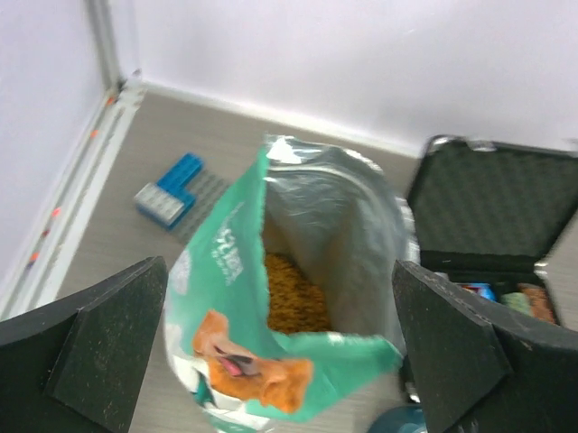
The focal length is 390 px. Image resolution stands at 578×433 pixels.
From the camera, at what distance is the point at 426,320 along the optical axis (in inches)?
4.53

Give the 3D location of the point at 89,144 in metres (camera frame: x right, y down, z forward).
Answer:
(-0.351, -0.126, 0.680)

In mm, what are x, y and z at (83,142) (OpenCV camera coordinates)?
(-363, -132, 682)

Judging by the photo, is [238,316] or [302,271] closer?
[238,316]

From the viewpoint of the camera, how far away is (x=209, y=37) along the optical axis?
65.5cm

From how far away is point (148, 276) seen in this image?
12.9 centimetres

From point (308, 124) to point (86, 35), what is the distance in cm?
41.4

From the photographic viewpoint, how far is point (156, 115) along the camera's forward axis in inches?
27.86

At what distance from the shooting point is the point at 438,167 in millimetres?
559

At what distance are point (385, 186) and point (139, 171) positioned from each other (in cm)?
50.1

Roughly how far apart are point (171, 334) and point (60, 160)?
43.7 centimetres

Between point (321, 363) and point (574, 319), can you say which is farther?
point (574, 319)

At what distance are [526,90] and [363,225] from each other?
1.889 ft

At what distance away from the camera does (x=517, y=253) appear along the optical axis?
68.2 cm

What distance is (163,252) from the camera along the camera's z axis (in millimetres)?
590

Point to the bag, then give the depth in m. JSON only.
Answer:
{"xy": [219, 271], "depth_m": 0.281}

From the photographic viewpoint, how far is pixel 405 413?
1.712 ft

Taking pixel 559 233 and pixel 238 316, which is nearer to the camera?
pixel 238 316
